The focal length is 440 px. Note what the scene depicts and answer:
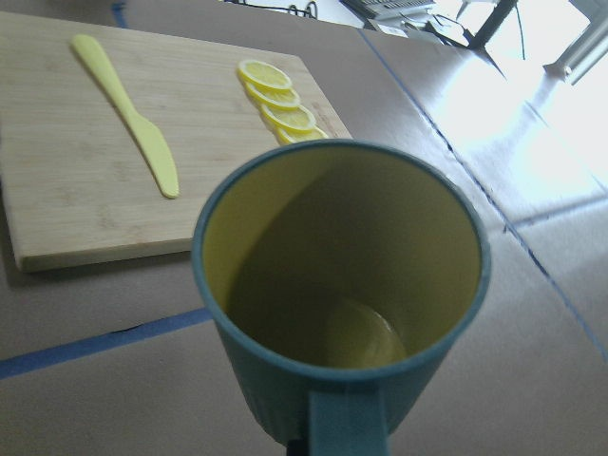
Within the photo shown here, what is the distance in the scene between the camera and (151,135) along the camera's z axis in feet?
1.146

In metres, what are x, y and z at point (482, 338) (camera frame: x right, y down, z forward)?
(0.151, 0.092, 0.376)

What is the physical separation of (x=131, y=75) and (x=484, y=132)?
0.488m

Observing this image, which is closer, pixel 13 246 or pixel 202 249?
pixel 202 249

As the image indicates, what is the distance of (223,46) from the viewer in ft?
1.575

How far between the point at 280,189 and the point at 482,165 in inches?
19.76

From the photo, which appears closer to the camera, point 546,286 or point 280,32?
point 546,286

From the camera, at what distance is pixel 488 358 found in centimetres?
36.6

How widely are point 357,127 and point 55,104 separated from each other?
1.016ft

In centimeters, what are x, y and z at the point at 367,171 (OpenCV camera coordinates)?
(2.0, -1.9, 13.9)

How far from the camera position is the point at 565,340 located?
0.420m

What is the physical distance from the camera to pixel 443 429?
12.09 inches

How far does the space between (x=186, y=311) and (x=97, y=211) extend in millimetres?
87

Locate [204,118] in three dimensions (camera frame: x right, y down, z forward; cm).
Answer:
(-8.8, -9.9, 39.0)

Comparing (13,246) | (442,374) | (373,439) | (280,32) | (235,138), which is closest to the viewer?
(373,439)

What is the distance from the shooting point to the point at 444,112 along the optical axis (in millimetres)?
635

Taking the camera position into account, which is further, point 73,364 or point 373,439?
point 73,364

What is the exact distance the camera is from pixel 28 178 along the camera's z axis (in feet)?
0.924

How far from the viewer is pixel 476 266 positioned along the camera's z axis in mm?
116

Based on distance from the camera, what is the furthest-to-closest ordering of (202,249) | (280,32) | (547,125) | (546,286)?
(547,125)
(280,32)
(546,286)
(202,249)

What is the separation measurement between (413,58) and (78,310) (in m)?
0.647

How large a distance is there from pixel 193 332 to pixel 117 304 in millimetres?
49

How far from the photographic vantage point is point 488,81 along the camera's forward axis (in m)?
0.796
